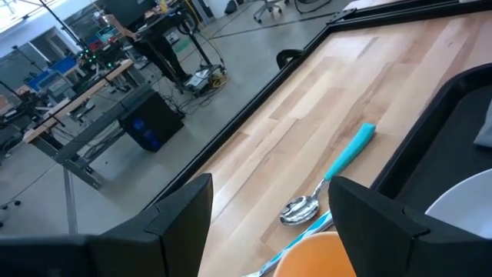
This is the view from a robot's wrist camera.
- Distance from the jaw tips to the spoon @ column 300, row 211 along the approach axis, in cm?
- 17 cm
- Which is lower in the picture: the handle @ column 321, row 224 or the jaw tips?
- The handle @ column 321, row 224
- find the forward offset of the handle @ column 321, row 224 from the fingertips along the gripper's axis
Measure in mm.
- 146 mm
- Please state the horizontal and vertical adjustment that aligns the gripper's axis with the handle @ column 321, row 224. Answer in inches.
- 3 in to the right; 5 in down
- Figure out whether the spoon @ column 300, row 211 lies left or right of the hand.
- Right
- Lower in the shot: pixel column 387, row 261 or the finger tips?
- Pixel column 387, row 261
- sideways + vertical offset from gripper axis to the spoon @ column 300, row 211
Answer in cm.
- 6 cm to the right; 14 cm down
